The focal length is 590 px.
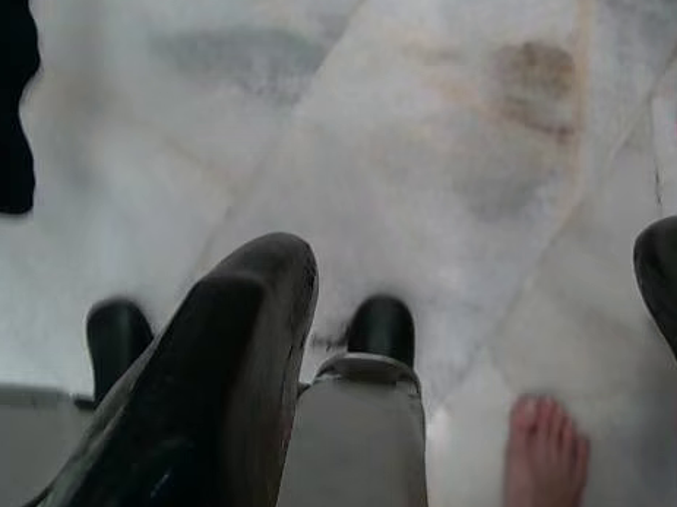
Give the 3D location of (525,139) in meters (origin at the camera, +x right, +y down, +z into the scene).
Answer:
(0.196, -0.119, 0.599)

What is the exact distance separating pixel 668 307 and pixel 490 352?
55.1 cm

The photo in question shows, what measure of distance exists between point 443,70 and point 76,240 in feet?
1.417

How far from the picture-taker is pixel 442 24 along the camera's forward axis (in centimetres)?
60.4

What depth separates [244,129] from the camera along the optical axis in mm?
633

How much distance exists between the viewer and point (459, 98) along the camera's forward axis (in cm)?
60.6

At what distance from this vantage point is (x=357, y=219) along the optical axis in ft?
2.048

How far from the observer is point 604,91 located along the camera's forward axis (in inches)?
23.11

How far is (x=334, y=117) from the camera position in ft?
2.042

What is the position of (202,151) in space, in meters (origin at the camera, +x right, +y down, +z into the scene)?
(-0.144, -0.110, 0.639)

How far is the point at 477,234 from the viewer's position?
0.610 meters

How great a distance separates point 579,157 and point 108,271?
514 mm

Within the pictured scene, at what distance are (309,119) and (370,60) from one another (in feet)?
0.295

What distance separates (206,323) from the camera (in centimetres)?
6.7

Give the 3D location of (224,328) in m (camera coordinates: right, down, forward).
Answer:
(-0.012, 0.008, 0.066)

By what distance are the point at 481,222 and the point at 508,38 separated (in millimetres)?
196

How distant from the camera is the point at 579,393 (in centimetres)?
60.9

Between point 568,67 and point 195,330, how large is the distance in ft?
2.026
